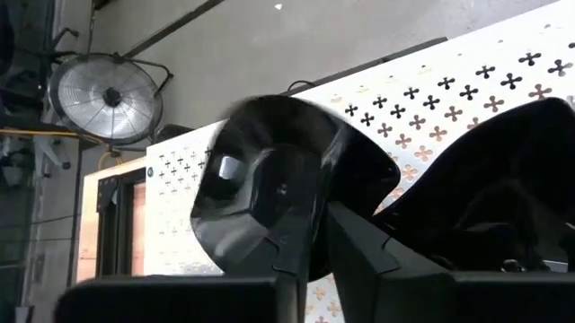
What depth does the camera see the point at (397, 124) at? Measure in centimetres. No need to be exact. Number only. 15
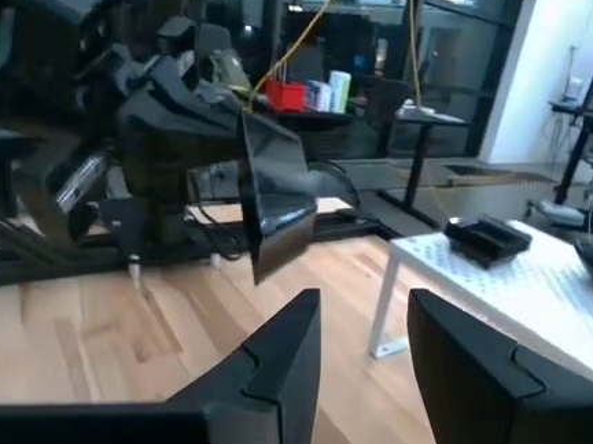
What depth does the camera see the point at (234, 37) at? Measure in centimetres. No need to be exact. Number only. 356
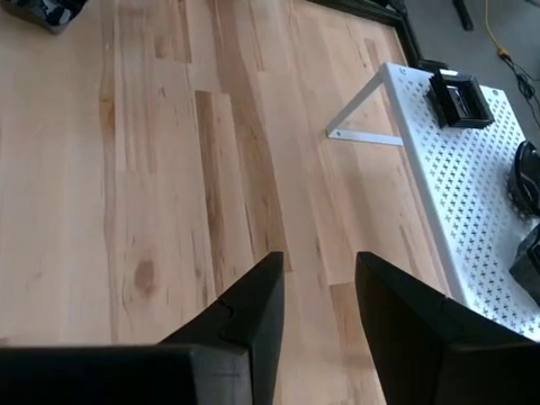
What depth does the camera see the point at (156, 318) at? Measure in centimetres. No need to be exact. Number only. 33
